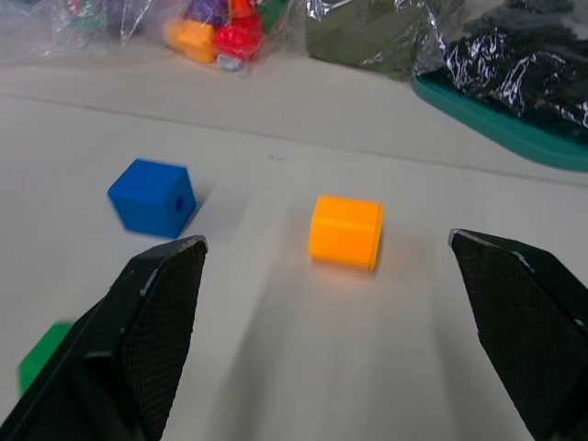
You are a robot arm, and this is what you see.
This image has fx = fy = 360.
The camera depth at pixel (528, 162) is 244mm.
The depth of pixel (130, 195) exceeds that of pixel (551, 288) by 114mm.
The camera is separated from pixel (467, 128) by 282mm.
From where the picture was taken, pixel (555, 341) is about 63mm away.
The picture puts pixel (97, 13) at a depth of 375mm.
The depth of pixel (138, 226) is 191mm.
